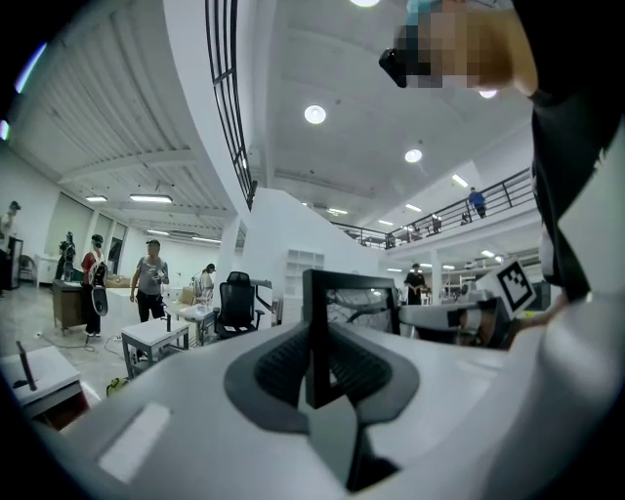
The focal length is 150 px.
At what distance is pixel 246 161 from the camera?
3040 mm

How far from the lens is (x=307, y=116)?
2.96 meters

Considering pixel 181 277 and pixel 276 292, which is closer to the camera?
pixel 276 292

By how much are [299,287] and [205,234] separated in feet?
13.59

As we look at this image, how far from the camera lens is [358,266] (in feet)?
14.04

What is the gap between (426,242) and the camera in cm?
443.4

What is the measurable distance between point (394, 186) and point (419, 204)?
2.25 metres

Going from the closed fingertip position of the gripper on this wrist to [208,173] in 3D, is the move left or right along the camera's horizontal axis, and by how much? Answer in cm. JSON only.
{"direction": "left", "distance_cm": 142.7}

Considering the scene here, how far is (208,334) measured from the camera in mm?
2125

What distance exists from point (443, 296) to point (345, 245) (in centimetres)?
363.2

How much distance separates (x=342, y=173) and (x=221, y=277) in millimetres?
6075

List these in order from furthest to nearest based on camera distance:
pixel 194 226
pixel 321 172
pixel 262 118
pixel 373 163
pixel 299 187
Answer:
pixel 299 187, pixel 321 172, pixel 373 163, pixel 194 226, pixel 262 118

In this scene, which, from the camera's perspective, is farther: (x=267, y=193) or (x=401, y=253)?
(x=401, y=253)

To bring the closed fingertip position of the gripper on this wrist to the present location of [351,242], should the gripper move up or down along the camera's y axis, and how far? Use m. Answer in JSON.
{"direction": "up", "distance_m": 0.207}

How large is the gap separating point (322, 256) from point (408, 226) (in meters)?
4.33

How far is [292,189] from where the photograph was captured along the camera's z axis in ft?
24.83

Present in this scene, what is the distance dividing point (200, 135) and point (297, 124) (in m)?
4.21

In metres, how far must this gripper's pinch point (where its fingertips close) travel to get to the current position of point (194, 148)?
2.02

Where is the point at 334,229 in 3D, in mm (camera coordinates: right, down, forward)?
(561, -562, 4350)

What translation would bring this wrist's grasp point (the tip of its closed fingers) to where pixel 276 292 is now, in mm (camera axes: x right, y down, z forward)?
(-964, 1050, 3356)

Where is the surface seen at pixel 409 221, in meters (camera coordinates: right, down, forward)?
(6.293, -1.782, 8.816)

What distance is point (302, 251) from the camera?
3.77 metres

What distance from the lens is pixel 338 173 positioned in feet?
20.16

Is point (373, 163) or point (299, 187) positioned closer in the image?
point (373, 163)

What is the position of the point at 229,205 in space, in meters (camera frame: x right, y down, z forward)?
(-1.612, -0.795, 2.483)

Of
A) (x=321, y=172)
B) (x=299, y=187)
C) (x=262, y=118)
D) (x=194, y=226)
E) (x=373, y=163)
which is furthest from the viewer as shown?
(x=299, y=187)

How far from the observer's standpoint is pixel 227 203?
2.41 m
